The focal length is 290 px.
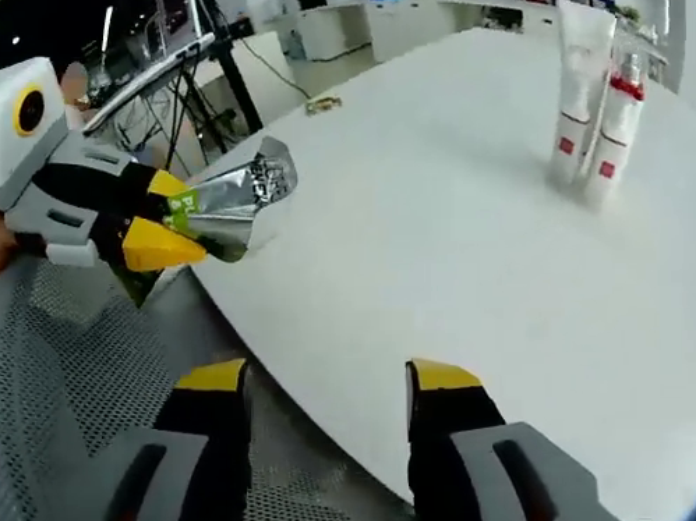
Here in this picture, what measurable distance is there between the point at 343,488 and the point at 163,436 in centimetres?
14.5

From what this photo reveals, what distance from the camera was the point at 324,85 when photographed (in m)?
2.496

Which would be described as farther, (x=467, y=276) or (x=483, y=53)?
(x=483, y=53)

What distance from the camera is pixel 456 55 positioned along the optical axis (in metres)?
0.543

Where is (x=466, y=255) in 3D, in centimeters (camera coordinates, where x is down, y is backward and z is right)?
(-0.3, -22.9, 9.8)

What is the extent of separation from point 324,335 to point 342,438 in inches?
3.09

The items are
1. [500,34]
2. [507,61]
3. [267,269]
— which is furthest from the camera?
[500,34]

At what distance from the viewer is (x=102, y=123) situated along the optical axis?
0.966 feet

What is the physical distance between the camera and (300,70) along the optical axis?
304.1 cm

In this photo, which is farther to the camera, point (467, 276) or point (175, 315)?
point (175, 315)

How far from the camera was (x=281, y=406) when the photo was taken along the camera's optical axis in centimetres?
19.1

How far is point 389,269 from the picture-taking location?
238 millimetres

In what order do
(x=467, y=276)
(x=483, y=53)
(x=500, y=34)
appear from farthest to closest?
(x=500, y=34), (x=483, y=53), (x=467, y=276)

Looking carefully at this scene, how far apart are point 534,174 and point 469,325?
193 mm

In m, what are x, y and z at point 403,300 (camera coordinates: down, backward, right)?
(0.030, -0.219, 0.042)

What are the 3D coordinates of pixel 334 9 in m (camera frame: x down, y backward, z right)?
(-2.945, -2.537, -0.105)

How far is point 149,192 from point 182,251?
0.043 metres

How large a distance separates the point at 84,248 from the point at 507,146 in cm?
40.5

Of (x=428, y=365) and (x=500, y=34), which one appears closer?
(x=428, y=365)

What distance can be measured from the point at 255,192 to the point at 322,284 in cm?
11.2

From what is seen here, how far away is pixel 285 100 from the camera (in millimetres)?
1873

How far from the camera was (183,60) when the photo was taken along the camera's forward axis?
32.4cm

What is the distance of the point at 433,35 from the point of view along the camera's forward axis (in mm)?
1997
